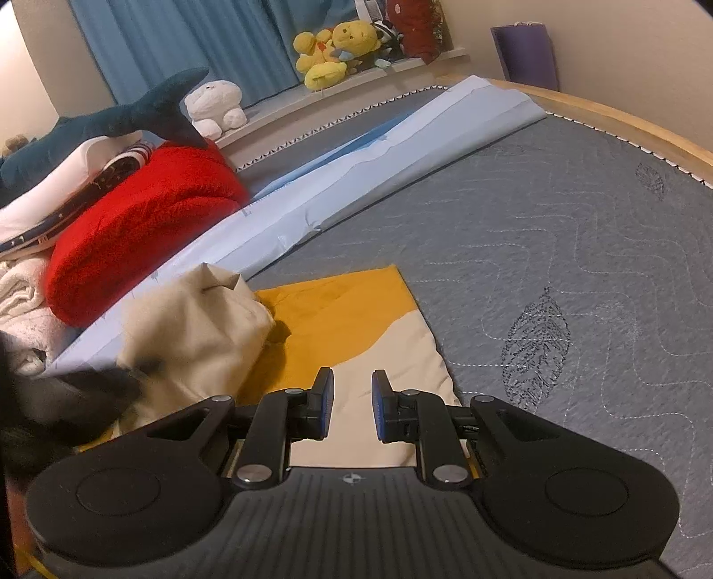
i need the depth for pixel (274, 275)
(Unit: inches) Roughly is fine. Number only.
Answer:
22
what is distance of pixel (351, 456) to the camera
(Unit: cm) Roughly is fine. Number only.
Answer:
29
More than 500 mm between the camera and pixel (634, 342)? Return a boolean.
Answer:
false
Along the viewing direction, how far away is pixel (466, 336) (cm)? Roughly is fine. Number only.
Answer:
34
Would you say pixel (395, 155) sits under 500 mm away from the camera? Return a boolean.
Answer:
false
